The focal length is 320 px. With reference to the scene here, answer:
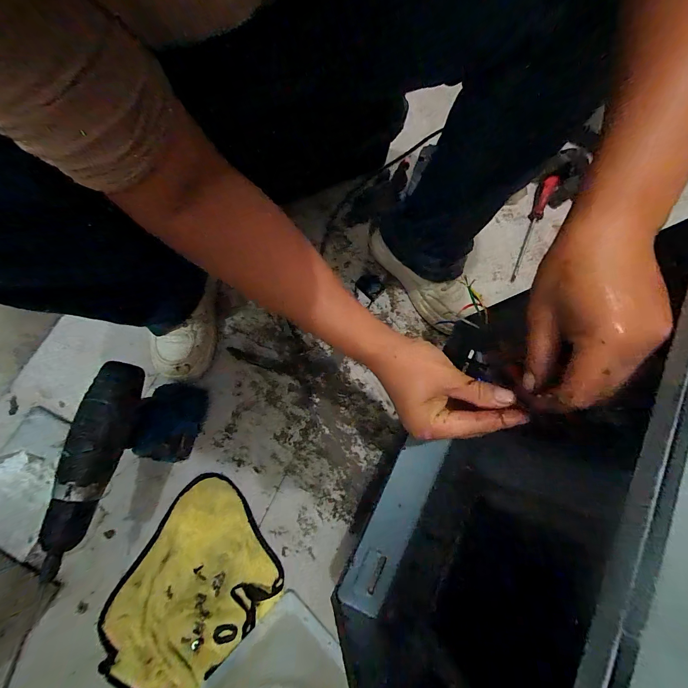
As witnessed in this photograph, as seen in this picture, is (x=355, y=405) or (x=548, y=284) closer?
(x=548, y=284)

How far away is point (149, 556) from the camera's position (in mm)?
495

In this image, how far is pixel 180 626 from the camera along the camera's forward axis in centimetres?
48.4

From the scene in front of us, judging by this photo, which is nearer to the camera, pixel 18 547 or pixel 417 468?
pixel 417 468

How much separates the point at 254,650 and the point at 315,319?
516 mm

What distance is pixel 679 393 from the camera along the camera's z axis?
0.500 feet

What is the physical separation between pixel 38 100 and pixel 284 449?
490 millimetres

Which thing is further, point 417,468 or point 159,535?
point 159,535

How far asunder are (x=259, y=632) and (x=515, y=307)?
0.571m

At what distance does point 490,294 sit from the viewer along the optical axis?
0.624 meters

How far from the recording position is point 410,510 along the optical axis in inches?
16.92

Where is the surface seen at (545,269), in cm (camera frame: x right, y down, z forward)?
(13.0, -4.9, 20.8)

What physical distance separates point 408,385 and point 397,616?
0.322 metres

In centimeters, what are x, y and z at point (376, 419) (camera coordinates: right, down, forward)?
(5.6, 13.2, 56.0)

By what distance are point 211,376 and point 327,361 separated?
200 millimetres

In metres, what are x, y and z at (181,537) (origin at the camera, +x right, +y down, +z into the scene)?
(-0.257, 0.305, 0.507)

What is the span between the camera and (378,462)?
1.797 ft

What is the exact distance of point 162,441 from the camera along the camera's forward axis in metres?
0.487

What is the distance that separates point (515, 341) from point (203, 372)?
1.523 ft

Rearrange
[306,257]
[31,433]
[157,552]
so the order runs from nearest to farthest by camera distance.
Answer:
1. [306,257]
2. [157,552]
3. [31,433]

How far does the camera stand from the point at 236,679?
449mm

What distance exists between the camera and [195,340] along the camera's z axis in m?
0.527

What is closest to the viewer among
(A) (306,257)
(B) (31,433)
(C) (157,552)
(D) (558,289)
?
(D) (558,289)
